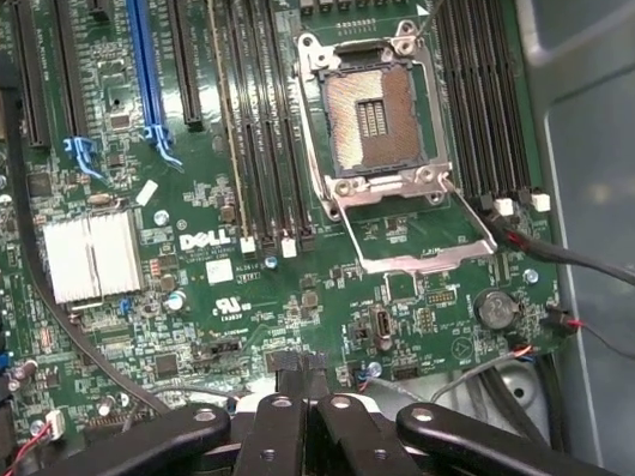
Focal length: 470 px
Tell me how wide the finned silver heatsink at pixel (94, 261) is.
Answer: About 4.6 cm.
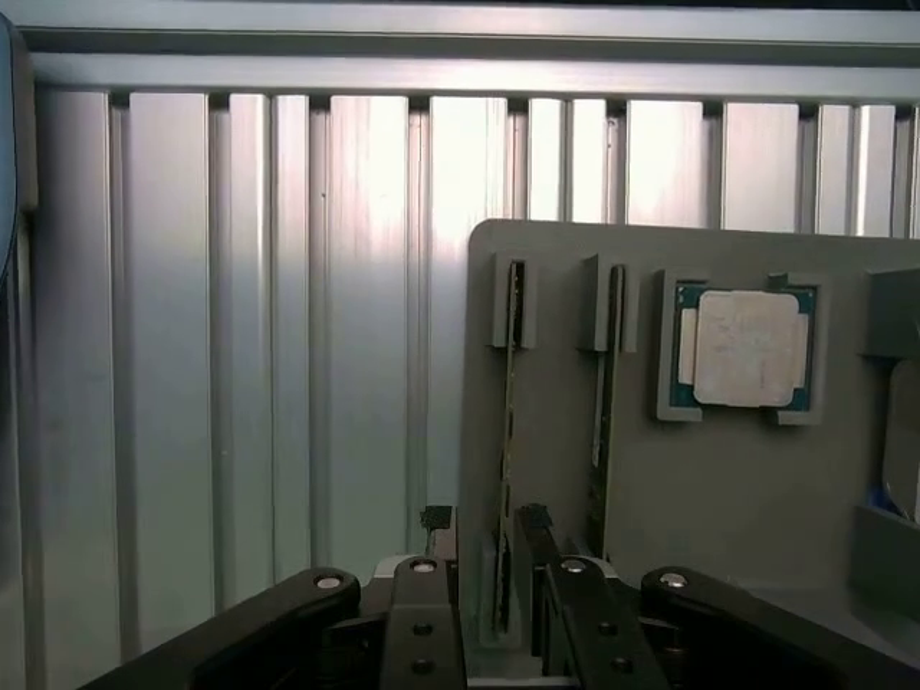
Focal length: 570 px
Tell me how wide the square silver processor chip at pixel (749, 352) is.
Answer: About 4.1 cm.
